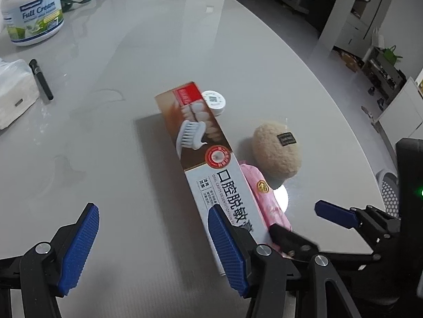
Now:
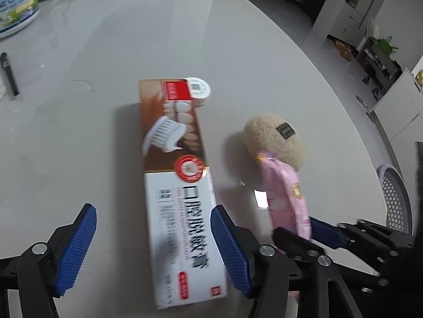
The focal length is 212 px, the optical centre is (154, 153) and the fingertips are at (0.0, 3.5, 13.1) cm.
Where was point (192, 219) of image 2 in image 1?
[231, 196]
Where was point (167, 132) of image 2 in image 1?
[192, 132]
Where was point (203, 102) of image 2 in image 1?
[220, 112]
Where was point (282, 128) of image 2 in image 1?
[283, 136]
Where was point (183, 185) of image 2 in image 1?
[216, 171]
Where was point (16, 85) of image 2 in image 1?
[50, 90]
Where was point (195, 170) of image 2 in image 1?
[223, 156]
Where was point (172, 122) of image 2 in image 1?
[193, 123]
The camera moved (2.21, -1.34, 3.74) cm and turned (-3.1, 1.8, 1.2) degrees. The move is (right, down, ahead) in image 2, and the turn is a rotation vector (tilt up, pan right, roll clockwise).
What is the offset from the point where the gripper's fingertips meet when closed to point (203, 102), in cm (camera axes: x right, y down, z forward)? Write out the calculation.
Match in image 1: (220, 112)
Lens distortion: small
Corrected for the turn = (220, 112) rotated by (3.1, -1.8, -1.2) degrees = (213, 99)
Shift in x = 213 - 203 = 10 px
Pixels from centre = 213 - 154 = 59 px
Depth = (focal length * move right - pixels from centre * move ahead) / shift = (212 * 2.21 - 59 * 3.74) / 10 = (468.52 - 220.66) / 10 = 247.86 / 10 = 24.8 cm
Right of the camera: about 6.0 cm
Down from the camera: about -6.3 cm
Offset = (right, down, depth) - fingertips = (6.0, -6.3, 24.8) - (0.0, 3.5, 13.1) = (6.0, -9.8, 11.7) cm
Would closing now pinch that exact spot? no
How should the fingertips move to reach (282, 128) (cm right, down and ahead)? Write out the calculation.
Match in image 1: (283, 136)
Lens distortion: too large to triangulate
Depth by eye: about 18.9 cm
Right of the camera: about 13.2 cm
Down from the camera: about -2.6 cm
Offset = (right, down, depth) - fingertips = (13.2, -2.6, 18.9) - (0.0, 3.5, 13.1) = (13.2, -6.1, 5.8) cm
Would closing now pinch that exact spot? no
